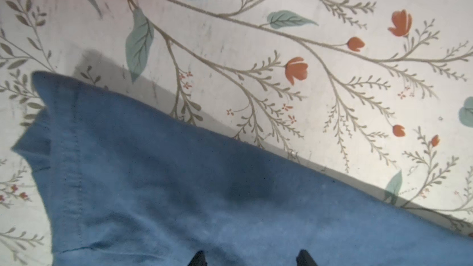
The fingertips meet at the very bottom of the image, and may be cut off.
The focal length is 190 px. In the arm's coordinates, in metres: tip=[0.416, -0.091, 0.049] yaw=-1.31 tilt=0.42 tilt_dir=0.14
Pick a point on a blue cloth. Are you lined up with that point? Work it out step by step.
Blue cloth: at (152, 189)
Where the gripper would land: (246, 235)
Error right in the picture ≈ -0.056 m
Error up in the picture ≈ 0.028 m
Picture right, in the arm's axes = (cos(yaw), sin(yaw)) = (cos(-1.31), sin(-1.31)) = (0.258, -0.966)
Picture up, in the arm's axes = (-sin(yaw), cos(yaw)) = (0.966, 0.258)
Move = error right × picture right + error up × picture up = -0.056 × (0.258, -0.966) + 0.028 × (0.966, 0.258) = (0.013, 0.061) m
Target = tip + move = (0.416, -0.091) + (0.013, 0.061) = (0.429, -0.030) m
Distance to move = √(0.013² + 0.061²) = 0.062 m
Lined up (within 0.02 m)? 0.062 ≥ 0.02, so no
